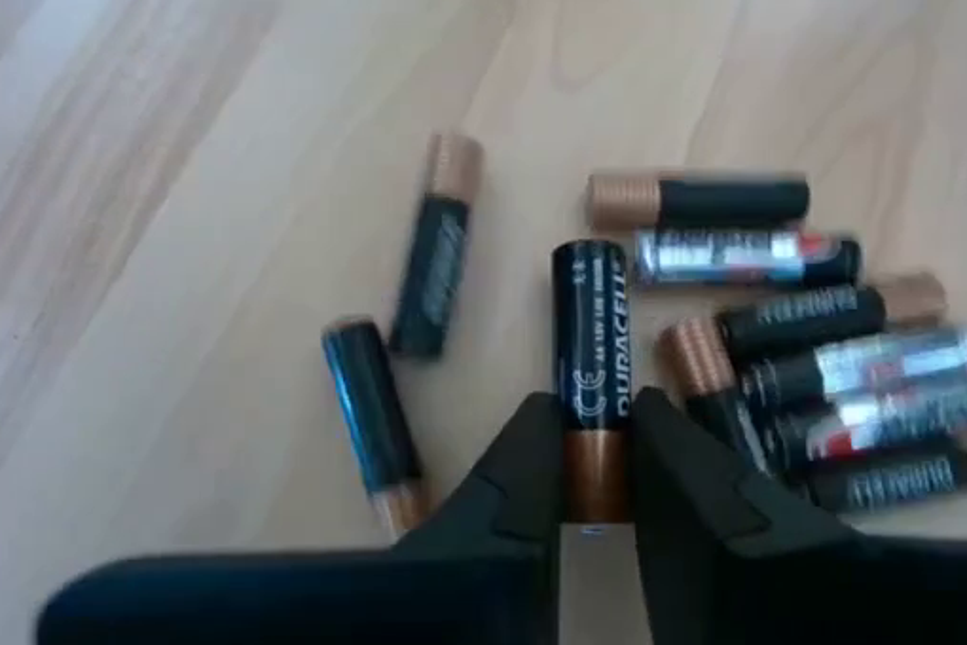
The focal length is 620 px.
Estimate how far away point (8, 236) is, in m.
0.12
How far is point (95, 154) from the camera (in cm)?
12.9
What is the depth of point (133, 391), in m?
0.12
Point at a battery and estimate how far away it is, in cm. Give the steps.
Position in the image: (681, 257)
Edge pixels: (635, 256), (859, 259)
Size in the image = √((859 − 635)² + (259 − 256)²) = 224 px
Actual size ≈ 4.2 cm
Depth = focal length × actual size ÷ size in the image = 620 × 4.2 ÷ 224 = 11.6 cm
